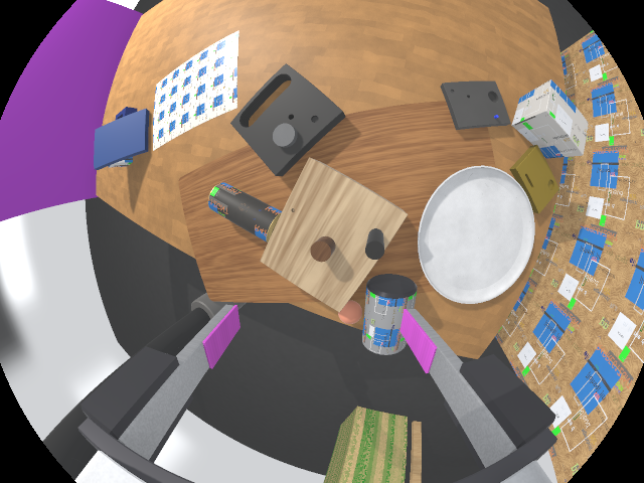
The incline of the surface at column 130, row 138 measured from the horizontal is 34 deg.
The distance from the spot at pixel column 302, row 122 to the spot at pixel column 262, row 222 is 16 centimetres.
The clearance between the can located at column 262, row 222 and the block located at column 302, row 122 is 5 centimetres.
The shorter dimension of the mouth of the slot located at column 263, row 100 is 3 centimetres.
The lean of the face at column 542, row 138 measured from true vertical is 0 deg.
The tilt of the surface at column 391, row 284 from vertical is 0 deg.
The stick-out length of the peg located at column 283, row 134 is 1 centimetre.
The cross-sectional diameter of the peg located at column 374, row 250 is 2 centimetres.
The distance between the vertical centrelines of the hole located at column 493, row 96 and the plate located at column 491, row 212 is 22 centimetres.
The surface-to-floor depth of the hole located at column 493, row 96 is 1 centimetre.
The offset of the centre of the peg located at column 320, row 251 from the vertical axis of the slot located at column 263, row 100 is 25 centimetres.
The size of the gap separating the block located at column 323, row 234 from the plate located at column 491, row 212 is 3 centimetres.
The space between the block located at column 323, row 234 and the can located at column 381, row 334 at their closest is 1 centimetre.
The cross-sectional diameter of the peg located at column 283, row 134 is 4 centimetres.
